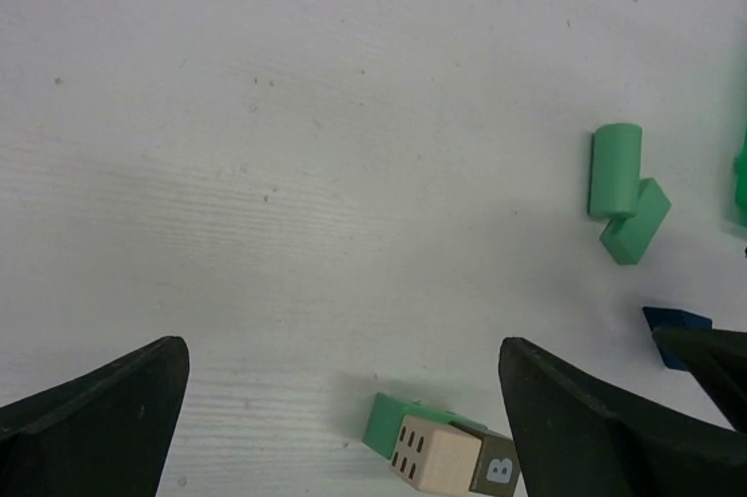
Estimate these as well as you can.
Input: Pushed sideways the long way to the frame's border, which border does the green cylinder at (617, 143) hit, right or left?
Output: left
Input: Which direction would be a mistaken instruction for sliding from the tan cube at (434, 457) over to the green cylinder at (617, 143) in this image, right or left?
Output: left
Input: If the green block at (625, 237) tows the tan cube at (434, 457) behind it, which way is the pair heading in the image, left or right?
Output: right
Input: Calling sorted(objects, key=lambda o: o.y) on pixel coordinates with y pointing down, which is first, the green block at (625, 237) or the green cylinder at (617, 143)?
Output: the green cylinder
Input: Is the green block at (625, 237) lost if only the right half of the frame is kept?
Output: no
